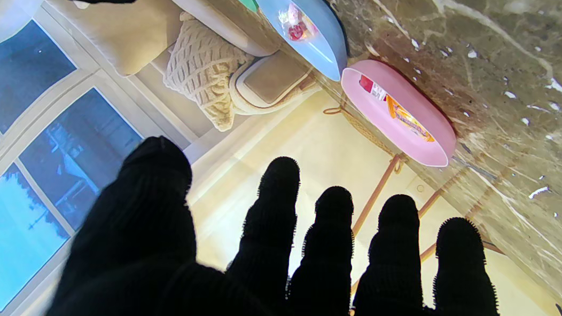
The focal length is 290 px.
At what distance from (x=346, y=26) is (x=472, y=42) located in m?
0.125

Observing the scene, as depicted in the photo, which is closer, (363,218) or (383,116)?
(383,116)

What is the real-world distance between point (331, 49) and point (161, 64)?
0.492 meters

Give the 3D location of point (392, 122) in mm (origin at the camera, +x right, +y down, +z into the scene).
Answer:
(128, -41, 326)

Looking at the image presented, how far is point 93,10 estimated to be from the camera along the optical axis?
2.237 feet

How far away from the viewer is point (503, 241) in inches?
16.44

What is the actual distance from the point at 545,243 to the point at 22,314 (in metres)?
0.794

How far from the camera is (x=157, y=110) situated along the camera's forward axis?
605mm

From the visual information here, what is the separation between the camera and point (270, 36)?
57.9 centimetres

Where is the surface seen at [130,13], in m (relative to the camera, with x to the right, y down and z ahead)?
(-0.345, -0.333, 0.683)

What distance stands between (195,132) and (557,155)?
0.551 metres

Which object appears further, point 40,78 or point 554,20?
point 40,78

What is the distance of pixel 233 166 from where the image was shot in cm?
57.7

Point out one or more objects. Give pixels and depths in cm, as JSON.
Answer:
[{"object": "pink dish", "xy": [406, 132], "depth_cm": 31.9}, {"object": "blue dish", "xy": [321, 58], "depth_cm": 31.5}]

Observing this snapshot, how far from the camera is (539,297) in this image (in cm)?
45.5

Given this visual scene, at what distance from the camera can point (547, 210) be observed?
22.3cm

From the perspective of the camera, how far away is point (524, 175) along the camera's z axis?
20.9 cm
